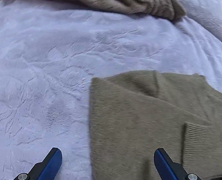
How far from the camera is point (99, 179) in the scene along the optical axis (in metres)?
0.114

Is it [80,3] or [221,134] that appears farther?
[80,3]

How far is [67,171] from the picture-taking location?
116 millimetres

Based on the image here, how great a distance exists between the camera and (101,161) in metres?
0.122

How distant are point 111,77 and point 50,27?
0.144m

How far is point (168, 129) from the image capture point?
0.512 ft

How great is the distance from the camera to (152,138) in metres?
0.146

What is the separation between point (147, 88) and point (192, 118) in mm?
86

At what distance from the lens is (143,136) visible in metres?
0.145

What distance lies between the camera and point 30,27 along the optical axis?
0.632ft

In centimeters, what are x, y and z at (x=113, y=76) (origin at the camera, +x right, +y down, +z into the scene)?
(0.4, -1.9, 18.2)

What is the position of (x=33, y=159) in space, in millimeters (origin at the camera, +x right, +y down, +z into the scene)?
(-82, 71, 111)

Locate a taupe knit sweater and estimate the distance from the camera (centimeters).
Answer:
(141, 130), 14.8 centimeters

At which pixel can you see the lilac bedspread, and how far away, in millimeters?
(19,73), 149 millimeters

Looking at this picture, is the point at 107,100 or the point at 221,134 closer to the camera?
the point at 107,100

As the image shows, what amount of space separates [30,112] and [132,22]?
0.257 m

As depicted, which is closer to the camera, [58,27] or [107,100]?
[107,100]

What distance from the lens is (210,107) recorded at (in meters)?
0.203

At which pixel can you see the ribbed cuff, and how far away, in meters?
[207,149], 0.156 meters

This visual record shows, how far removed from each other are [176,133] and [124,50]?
0.479 feet
